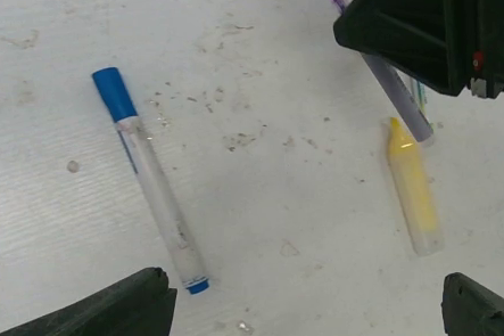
how much do we shift the wrist sideways to center the fingers on the blue cap at column 112, row 92
I need it in cm. Answer: For the blue cap at column 112, row 92: 12.0 centimeters to the left.
In which direction and by how much should the end effector translate sideways to align with the white pen at column 160, row 202, in cm? Answer: Estimate: 9.5 centimeters to the left.
